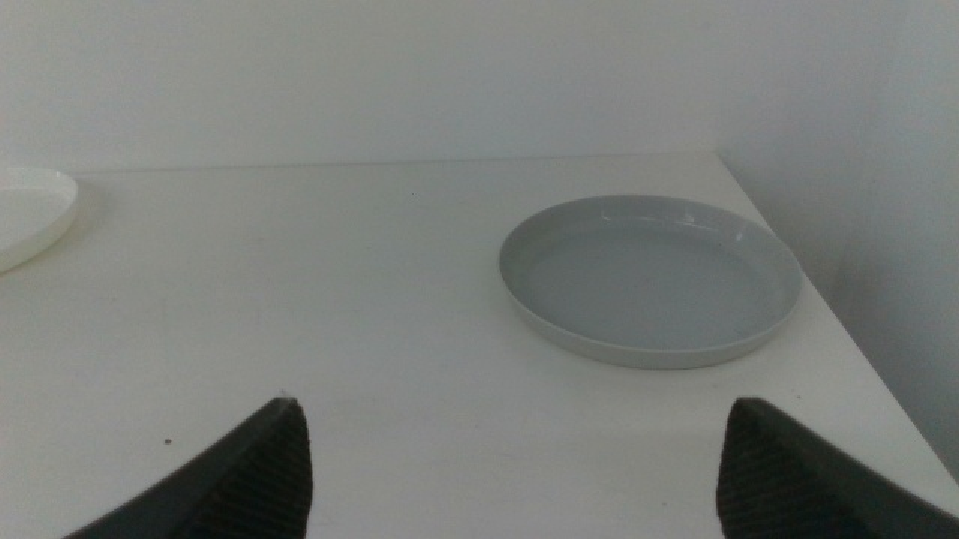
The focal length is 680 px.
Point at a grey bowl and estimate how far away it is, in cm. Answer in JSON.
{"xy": [646, 277], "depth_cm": 44.2}
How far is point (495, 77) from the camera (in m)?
0.586
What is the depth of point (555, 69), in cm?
58.2
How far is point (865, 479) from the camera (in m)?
0.087
